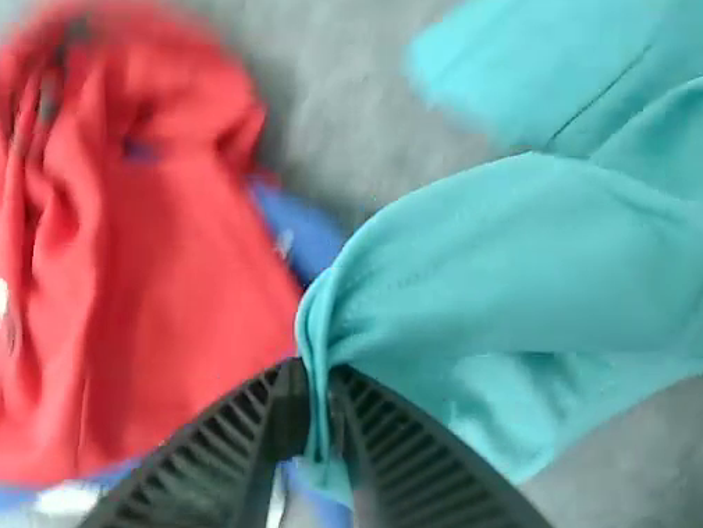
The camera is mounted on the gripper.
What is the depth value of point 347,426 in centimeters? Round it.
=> 11
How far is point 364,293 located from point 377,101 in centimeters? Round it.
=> 18
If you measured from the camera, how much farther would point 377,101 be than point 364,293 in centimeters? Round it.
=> 16
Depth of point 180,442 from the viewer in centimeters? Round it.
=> 10
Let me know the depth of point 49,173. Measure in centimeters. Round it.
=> 26
